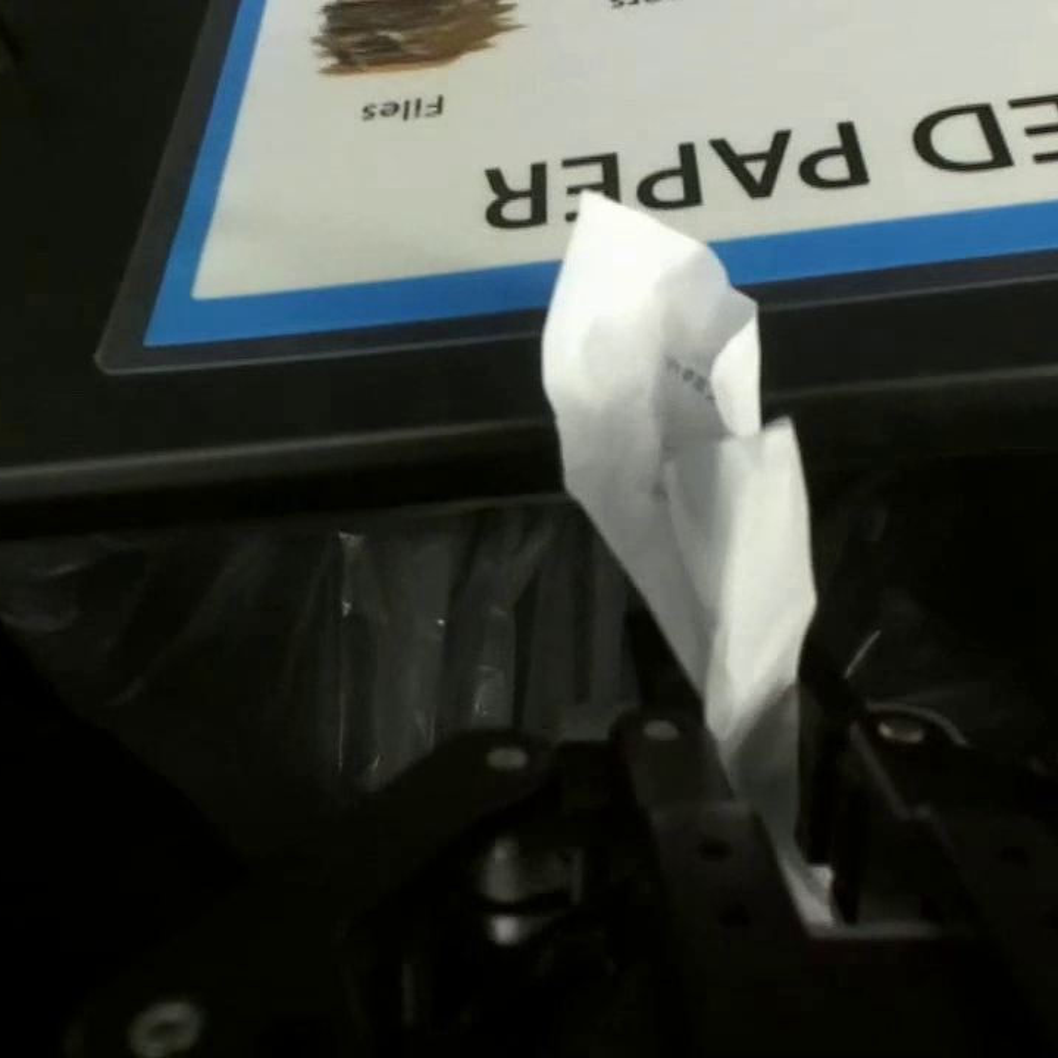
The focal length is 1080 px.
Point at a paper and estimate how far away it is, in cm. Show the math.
Pixel: (685, 479)
Edge pixels: (616, 553), (806, 495)
Apparent size = √((806 - 616)² + (553 - 495)²) = 199 px
Real size ≈ 2.8 cm
Depth = focal length · real size / apparent size = 1080 · 2.8 / 199 = 15.2 cm
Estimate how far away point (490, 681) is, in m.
0.496
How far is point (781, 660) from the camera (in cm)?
14.3
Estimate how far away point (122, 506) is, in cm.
19.3
